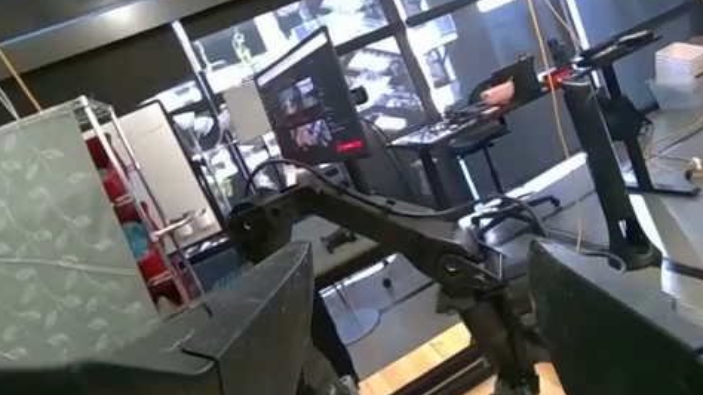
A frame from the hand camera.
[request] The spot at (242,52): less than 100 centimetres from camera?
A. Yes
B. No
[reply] B
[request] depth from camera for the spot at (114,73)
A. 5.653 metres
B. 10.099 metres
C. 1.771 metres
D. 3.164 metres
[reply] D
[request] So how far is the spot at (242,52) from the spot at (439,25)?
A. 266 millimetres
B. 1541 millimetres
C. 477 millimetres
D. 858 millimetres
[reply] B
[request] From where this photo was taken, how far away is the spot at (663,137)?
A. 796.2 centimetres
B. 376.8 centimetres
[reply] B
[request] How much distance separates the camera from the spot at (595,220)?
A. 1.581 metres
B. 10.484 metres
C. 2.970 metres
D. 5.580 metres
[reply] C
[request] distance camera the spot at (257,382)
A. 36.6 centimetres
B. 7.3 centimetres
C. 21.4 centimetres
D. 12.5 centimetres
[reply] B
